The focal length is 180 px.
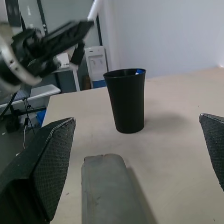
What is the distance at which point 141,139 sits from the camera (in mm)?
342

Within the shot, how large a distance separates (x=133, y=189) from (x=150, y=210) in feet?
0.095

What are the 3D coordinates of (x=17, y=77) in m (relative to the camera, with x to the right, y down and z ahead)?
(-0.135, -0.050, 0.270)

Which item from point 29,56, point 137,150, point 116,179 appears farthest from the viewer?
point 137,150

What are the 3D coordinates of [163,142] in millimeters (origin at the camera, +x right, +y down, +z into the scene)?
(92, 53, 324)

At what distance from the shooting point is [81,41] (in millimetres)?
245

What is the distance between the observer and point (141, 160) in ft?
0.930

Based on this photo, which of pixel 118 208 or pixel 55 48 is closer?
pixel 118 208

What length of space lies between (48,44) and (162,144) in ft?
0.776

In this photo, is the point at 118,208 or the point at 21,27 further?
the point at 21,27

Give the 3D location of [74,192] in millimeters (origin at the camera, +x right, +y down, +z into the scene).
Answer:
(-49, 107, 247)

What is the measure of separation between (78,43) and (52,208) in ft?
0.727

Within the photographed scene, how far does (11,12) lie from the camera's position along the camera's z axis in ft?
0.790

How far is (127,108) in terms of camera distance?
34.8 centimetres

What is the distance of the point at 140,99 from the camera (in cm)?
35.6

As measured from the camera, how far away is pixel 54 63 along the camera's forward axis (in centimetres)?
27.1

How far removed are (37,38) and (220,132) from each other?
248mm

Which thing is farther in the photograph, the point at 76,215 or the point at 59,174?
the point at 76,215

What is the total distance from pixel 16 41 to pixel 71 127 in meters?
0.213

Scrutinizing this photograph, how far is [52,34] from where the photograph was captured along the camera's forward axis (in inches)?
9.56

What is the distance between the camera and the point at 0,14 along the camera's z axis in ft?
0.747

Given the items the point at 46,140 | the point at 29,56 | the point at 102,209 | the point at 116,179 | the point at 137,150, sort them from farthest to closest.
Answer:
the point at 137,150 > the point at 29,56 > the point at 116,179 > the point at 102,209 > the point at 46,140
